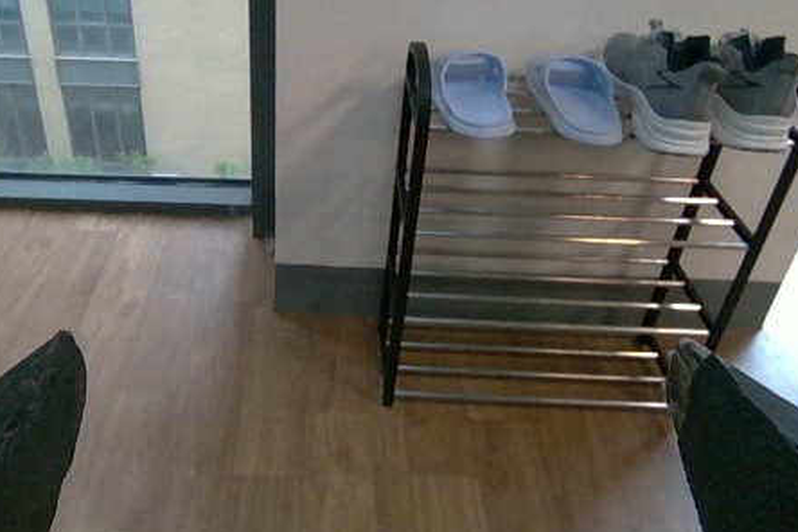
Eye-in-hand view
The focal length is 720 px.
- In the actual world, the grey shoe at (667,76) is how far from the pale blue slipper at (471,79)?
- roughly 231 millimeters
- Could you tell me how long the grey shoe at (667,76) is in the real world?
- roughly 160 millimeters
